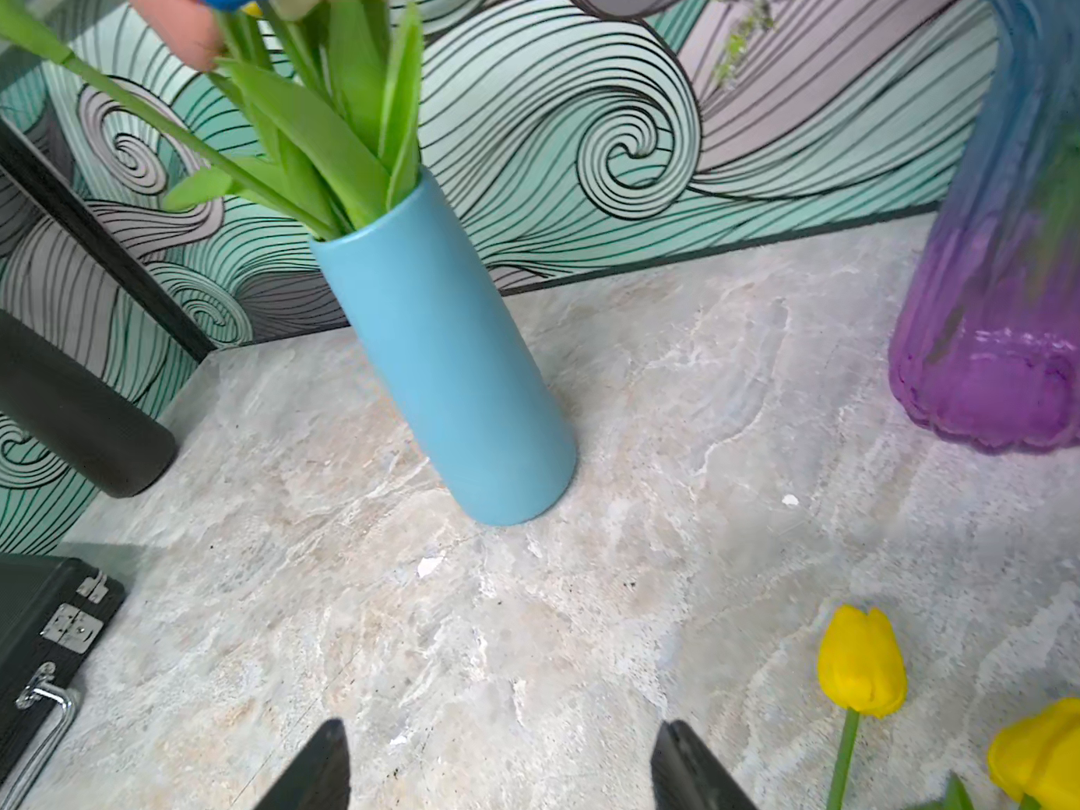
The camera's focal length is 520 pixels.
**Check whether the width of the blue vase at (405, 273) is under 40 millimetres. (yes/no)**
no

